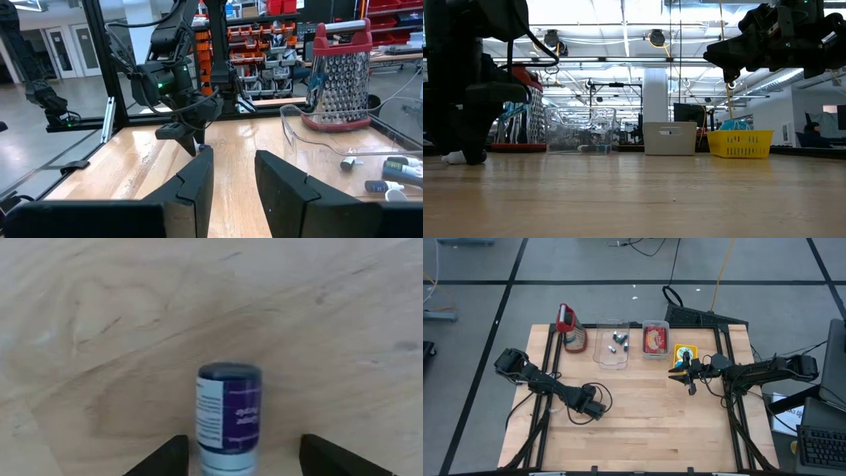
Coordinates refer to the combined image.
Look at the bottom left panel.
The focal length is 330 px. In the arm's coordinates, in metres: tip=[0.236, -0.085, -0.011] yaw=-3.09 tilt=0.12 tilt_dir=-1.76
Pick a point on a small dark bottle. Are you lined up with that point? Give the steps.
Small dark bottle: at (226, 431)
Where the gripper would land: (243, 445)
Gap right in the picture ≈ -0.006 m
Gap up in the picture ≈ 0.009 m
Picture right, in the arm's axes = (cos(yaw), sin(yaw)) = (cos(-3.09), sin(-3.09)) = (-0.999, -0.052)
Picture up, in the arm's axes = (-sin(yaw), cos(yaw)) = (0.052, -0.999)
Move = gap right × picture right + gap up × picture up = -0.006 × (-0.999, -0.052) + 0.009 × (0.052, -0.999) = (0.006, -0.009) m
Goal = tip + move = (0.236, -0.085) + (0.006, -0.009) = (0.242, -0.094) m
Length of the move = √(0.006² + (-0.009)²) = 0.011 m
Lined up (within 0.02 m)? 0.011 < 0.02, so yes
